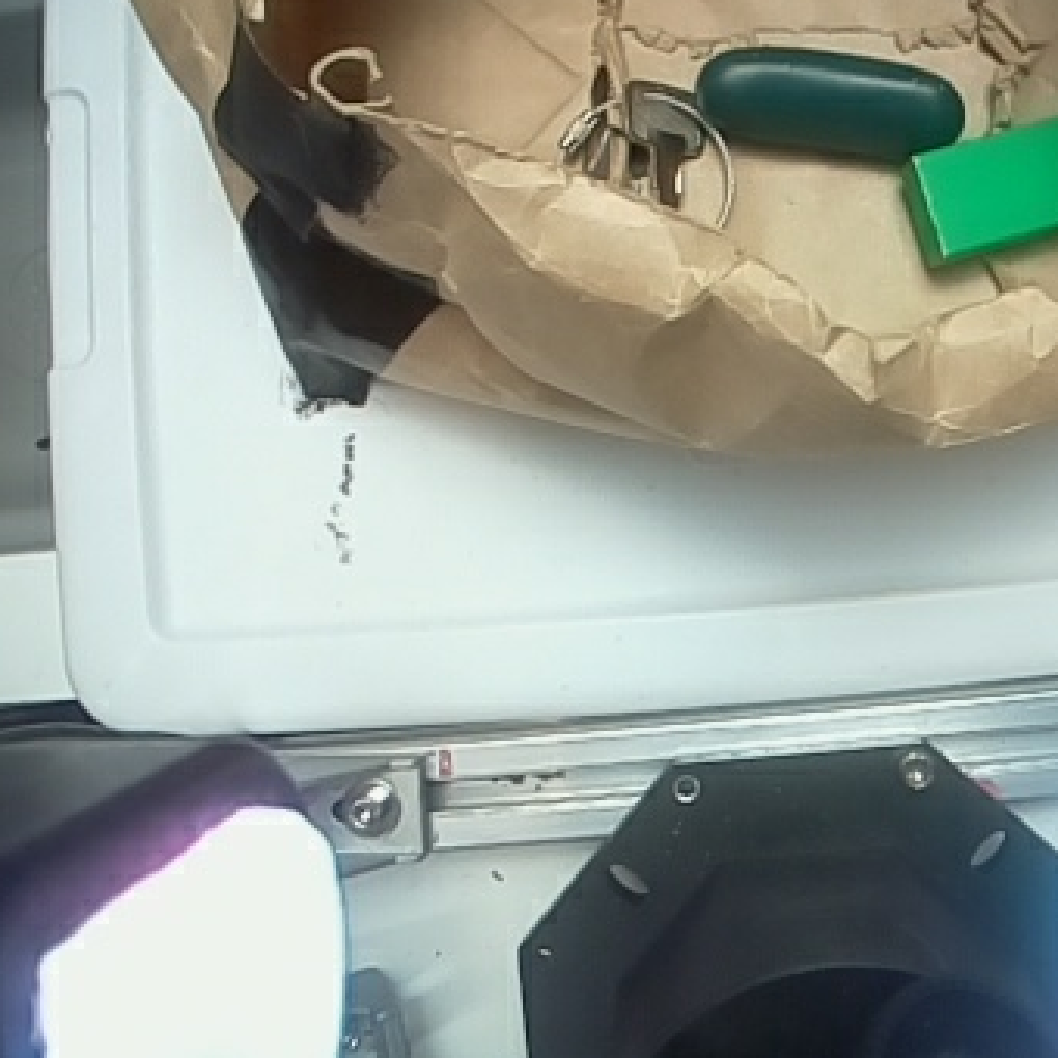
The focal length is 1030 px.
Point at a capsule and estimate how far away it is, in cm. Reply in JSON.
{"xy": [829, 101], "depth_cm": 27.9}
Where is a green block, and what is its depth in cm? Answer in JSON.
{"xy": [1022, 185], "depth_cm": 27.6}
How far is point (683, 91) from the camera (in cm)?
29.2
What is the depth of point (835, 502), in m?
0.274
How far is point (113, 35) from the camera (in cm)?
28.8
